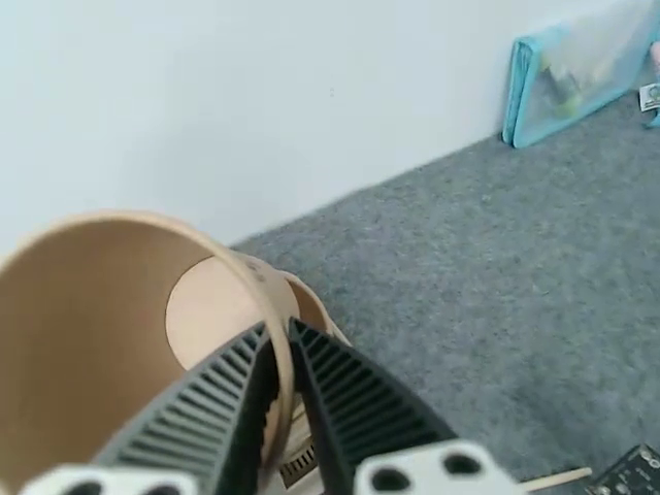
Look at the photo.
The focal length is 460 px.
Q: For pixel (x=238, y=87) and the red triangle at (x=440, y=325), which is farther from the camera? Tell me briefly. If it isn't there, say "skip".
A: skip
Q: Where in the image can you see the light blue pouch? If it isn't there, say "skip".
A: (x=576, y=72)
